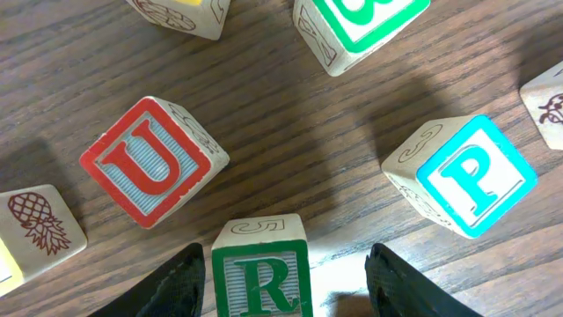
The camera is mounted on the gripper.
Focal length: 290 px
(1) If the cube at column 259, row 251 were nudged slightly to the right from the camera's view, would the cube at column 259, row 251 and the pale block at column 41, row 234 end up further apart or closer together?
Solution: Further apart.
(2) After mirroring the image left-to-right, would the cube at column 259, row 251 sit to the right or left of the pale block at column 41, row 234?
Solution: Left.
